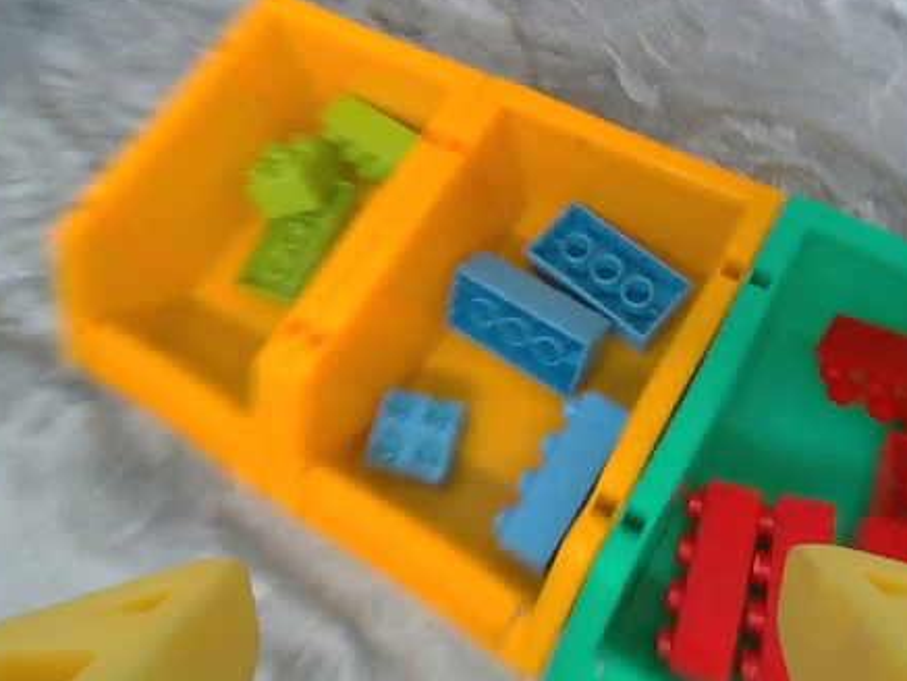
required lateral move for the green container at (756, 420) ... right
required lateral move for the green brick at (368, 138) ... left
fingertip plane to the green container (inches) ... 7.7
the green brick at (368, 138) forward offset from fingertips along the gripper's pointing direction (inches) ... 11.5
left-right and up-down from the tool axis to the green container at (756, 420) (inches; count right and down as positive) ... (3.8, 4.4)
